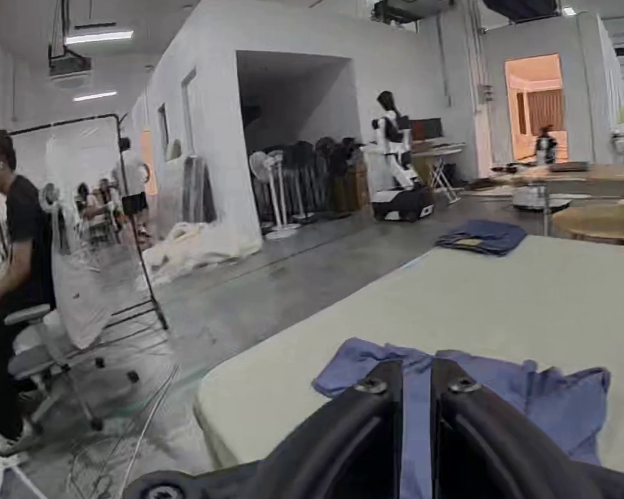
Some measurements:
Measured in 3D, the distance from the point at [424, 81] to the point at [302, 106] is 2.27 meters.
Measured in 3D, the distance from the point at [584, 41] to the point at [504, 4] is 1.66 meters.
Measured in 3D, the distance from the point at [435, 153] to the point at [327, 115] is 1.91 meters.
The camera sees the point at [435, 153] at a depth of 4.55 meters.
The range from the camera to the point at [584, 41] is 3.68 meters.
Comparing the point at [412, 72] and the point at [504, 4], the more distant object is the point at [412, 72].
